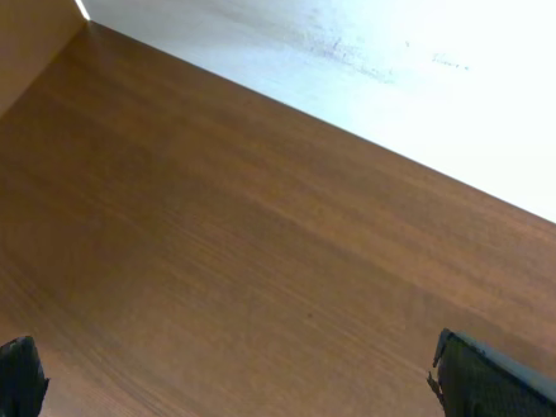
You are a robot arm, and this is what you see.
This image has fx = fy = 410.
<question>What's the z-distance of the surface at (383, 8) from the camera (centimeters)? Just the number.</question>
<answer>37.9</answer>
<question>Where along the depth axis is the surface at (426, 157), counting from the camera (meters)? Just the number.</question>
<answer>0.536</answer>
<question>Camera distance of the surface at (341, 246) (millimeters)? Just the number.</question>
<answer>508</answer>
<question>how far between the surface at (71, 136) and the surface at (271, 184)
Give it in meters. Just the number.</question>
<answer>0.297</answer>
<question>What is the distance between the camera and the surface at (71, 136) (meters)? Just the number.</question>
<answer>0.566</answer>
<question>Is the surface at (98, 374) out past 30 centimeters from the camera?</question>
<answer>yes</answer>
